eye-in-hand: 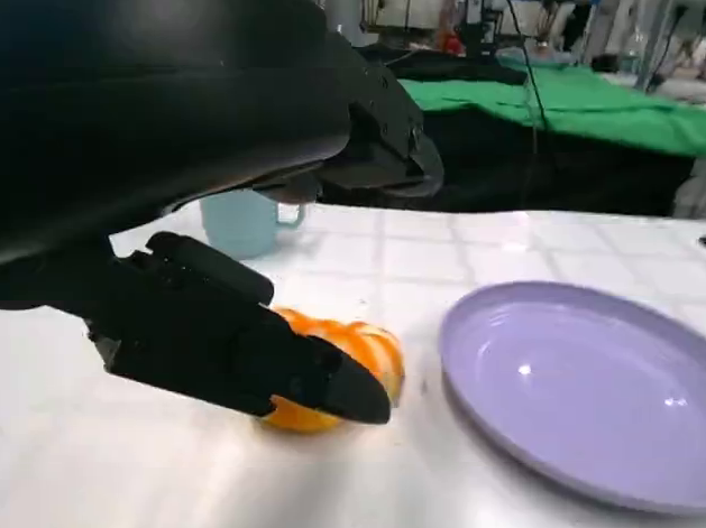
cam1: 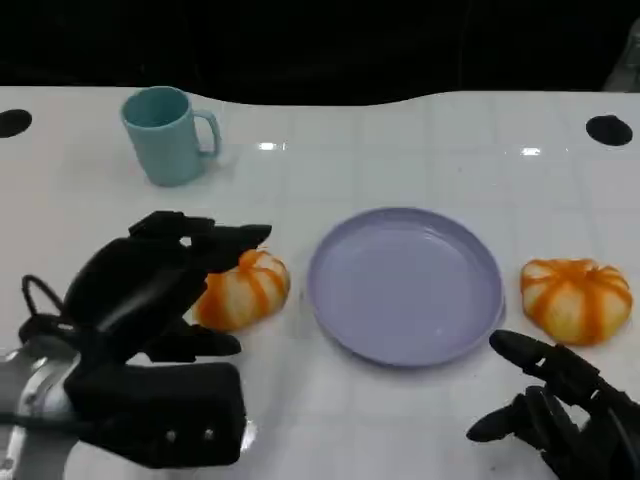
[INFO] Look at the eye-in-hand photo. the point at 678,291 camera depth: 42cm
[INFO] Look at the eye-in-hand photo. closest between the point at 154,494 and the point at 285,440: the point at 154,494
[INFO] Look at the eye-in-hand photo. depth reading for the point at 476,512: 22cm
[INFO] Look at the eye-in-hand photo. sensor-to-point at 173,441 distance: 24cm
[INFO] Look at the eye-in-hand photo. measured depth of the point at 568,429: 26cm
